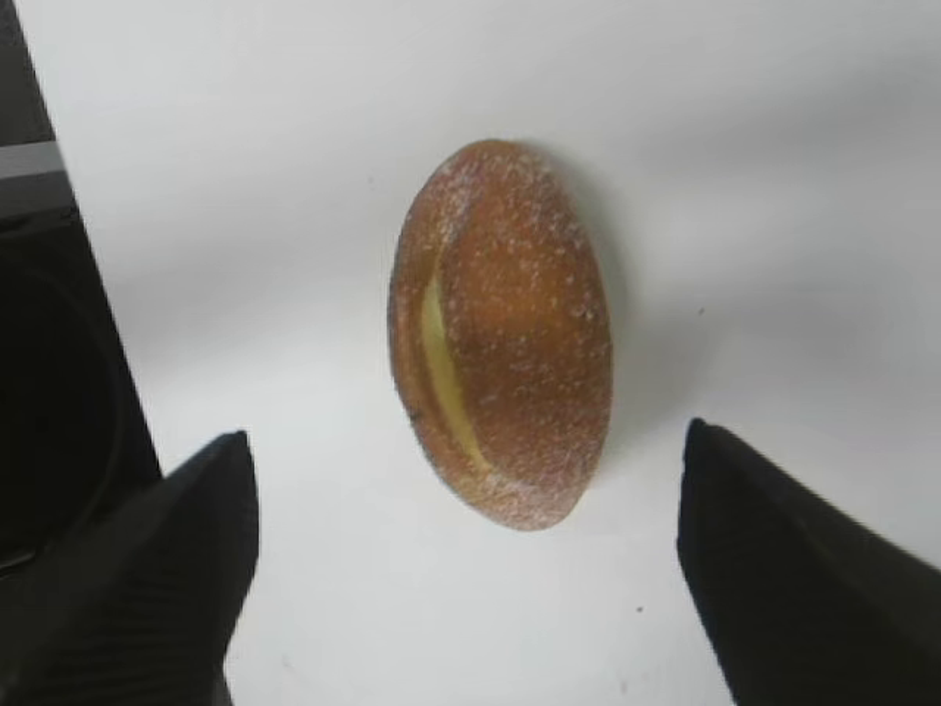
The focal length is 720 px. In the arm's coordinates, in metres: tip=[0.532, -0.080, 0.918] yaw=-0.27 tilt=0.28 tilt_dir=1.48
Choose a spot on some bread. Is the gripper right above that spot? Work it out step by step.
Bread: at (497, 309)
Spot straight below the gripper: (475, 379)
Offset right in the image ≈ 0.006 m
Offset up in the image ≈ 0.019 m
Image right, in the arm's axes = (cos(yaw), sin(yaw)) = (cos(-0.27), sin(-0.27)) = (0.964, -0.267)
Image up, in the arm's axes = (-sin(yaw), cos(yaw)) = (0.267, 0.964)
Move = offset right × image right + offset up × image up = 0.006 × (0.964, -0.267) + 0.019 × (0.267, 0.964) = (0.011, 0.017) m
Goal = tip + move = (0.532, -0.080) + (0.011, 0.017) = (0.543, -0.063) m
Distance to move = √(0.011² + 0.017²) = 0.02025 m
Lined up (within 0.02 m)? 0.02025 ≥ 0.02, so no
